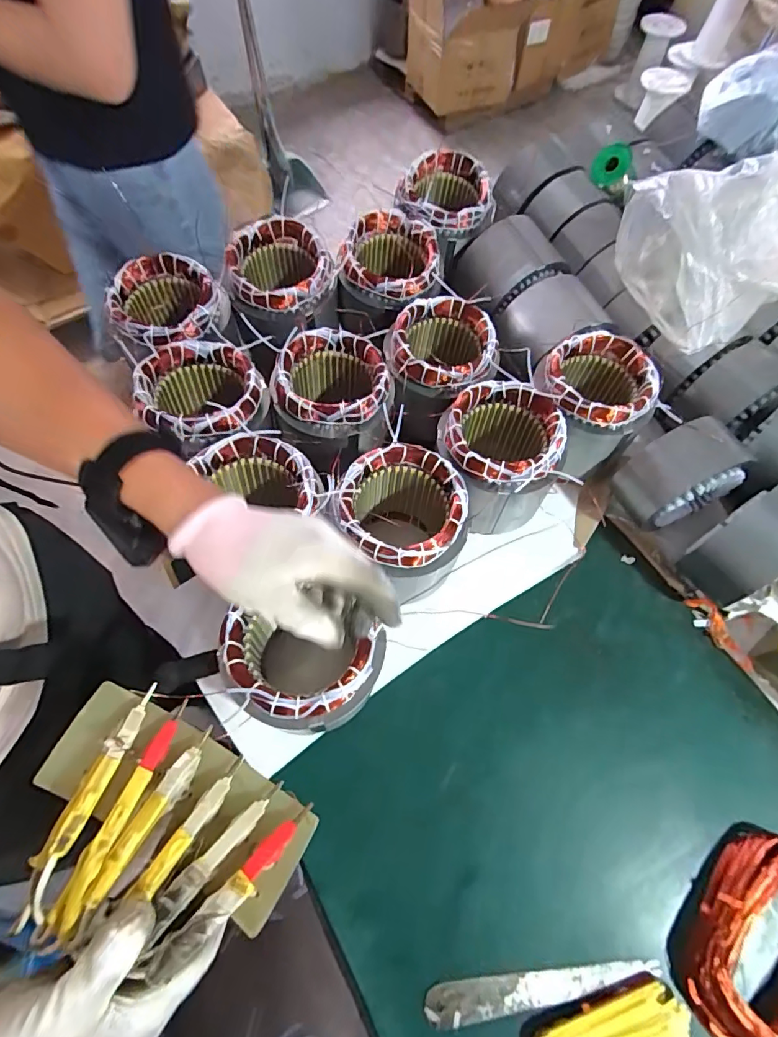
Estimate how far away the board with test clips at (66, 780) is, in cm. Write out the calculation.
Edge pixels: (0, 887), (285, 887)
True size ~ 17.6 cm
Size in the image = 285 - 0 = 285 px
Focal length ~ 480 px
Distance from the camera = focal length * true size / size in the image = 480 * 17.6 / 285 = 29.6 cm
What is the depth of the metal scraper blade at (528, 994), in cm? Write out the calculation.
Edge pixels: (423, 1010), (661, 970)
True size ~ 23.2 cm
Size in the image = sqrt((661 - 423)**2 + (1010 - 970)**2) = 241 px
Distance from the camera = focal length * true size / size in the image = 480 * 23.2 / 241 = 46.2 cm
